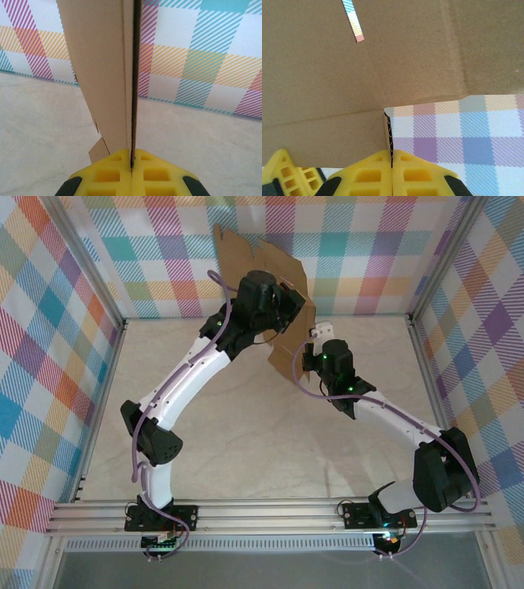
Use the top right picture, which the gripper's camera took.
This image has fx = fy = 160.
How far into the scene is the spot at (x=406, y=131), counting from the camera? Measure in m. ~0.654 m
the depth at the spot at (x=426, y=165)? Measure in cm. ~7.1 cm
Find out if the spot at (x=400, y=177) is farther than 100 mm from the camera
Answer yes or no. no
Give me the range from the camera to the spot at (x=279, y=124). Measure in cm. ~16.3 cm
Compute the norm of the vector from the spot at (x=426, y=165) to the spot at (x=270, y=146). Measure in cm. ~18.9 cm
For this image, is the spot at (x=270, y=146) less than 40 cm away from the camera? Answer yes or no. yes
